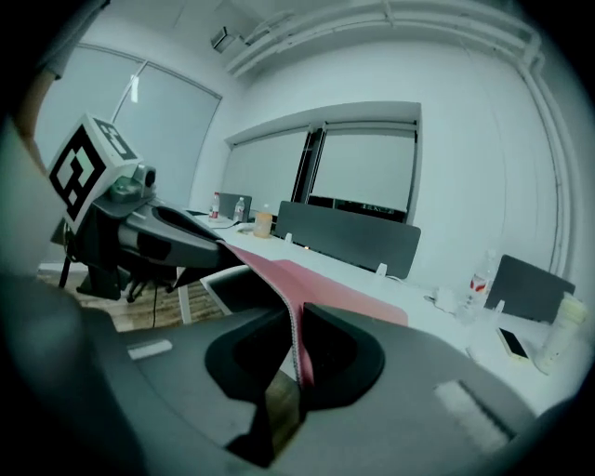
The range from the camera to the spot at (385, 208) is 78.5 centimeters.
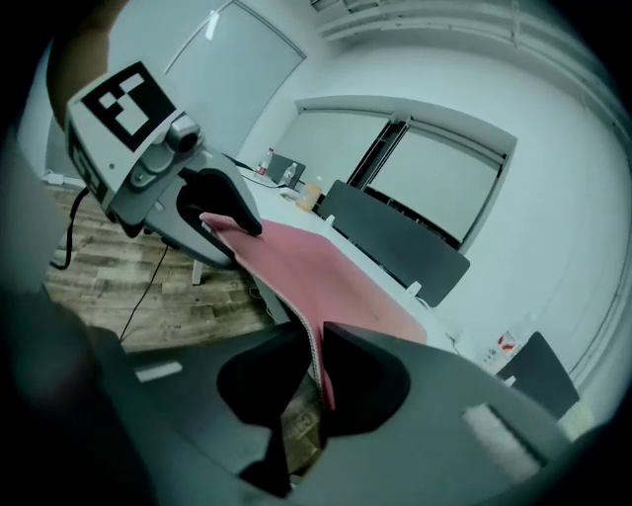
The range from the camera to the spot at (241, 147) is 139.8 centimeters.
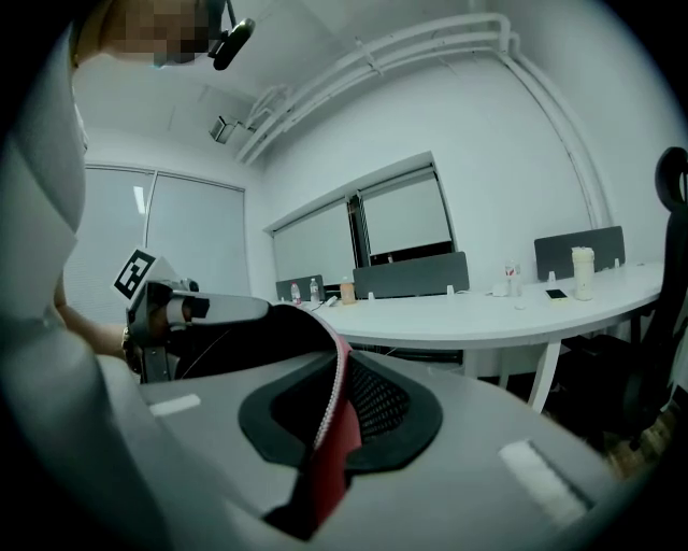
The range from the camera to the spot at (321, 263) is 166.5 centimeters.
